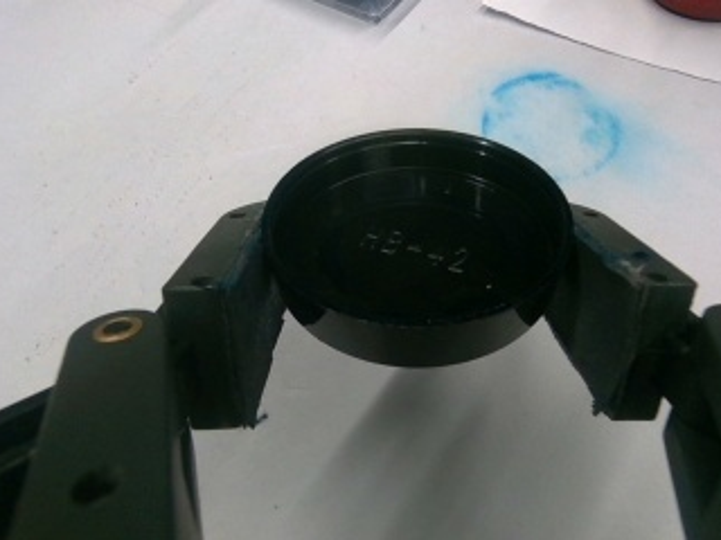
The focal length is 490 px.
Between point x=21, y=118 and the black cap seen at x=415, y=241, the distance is 19 cm.
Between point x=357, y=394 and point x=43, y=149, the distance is 16 cm.
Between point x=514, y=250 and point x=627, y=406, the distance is 4 cm.
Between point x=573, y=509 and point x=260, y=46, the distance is 20 cm.
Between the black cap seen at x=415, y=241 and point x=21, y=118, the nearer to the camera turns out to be the black cap seen at x=415, y=241.
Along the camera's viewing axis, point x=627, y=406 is 8 cm out.
